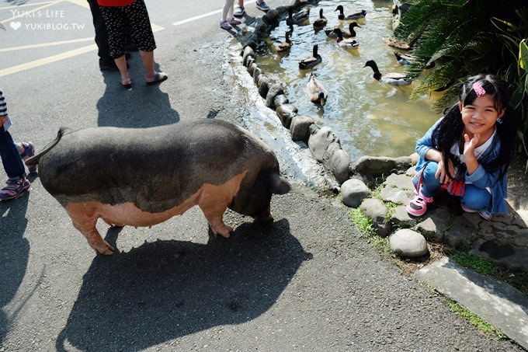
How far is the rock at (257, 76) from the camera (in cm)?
696.5
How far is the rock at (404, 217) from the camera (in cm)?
381.8
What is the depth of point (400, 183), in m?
4.287
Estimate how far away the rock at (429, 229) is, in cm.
367.0
